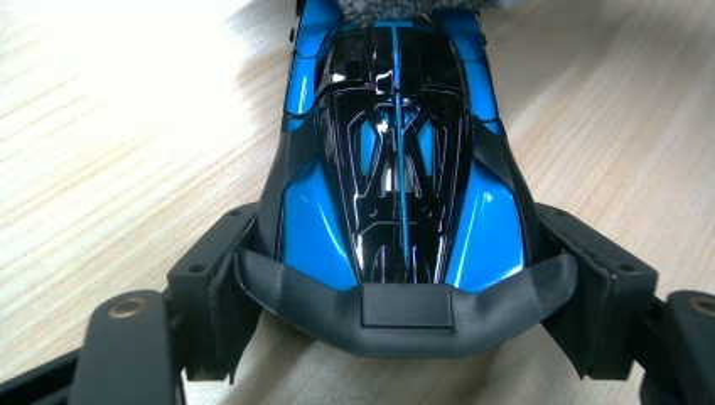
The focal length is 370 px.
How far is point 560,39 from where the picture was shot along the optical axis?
16.0cm

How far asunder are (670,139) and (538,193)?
0.058 meters

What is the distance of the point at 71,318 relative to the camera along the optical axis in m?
0.098

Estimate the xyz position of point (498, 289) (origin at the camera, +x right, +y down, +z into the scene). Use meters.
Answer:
(0.025, 0.015, 0.064)

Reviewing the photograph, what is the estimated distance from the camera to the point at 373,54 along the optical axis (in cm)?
9.1

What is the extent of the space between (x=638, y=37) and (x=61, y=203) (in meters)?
0.236

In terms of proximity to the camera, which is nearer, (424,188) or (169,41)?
(424,188)

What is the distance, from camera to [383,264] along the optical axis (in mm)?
71

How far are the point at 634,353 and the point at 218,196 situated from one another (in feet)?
0.366

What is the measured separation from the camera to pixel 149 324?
56mm

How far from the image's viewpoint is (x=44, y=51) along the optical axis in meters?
0.153

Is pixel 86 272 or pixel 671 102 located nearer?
pixel 86 272

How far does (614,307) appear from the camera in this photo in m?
0.061

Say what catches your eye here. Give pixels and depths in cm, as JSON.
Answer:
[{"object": "blue-and-black toy car", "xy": [397, 161], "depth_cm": 7.9}]

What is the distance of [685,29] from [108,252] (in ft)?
0.809

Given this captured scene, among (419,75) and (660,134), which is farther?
(660,134)

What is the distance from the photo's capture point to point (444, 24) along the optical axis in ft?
0.339

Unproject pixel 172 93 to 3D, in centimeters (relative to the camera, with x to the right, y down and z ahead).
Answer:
(-7.1, -4.2, 14.1)
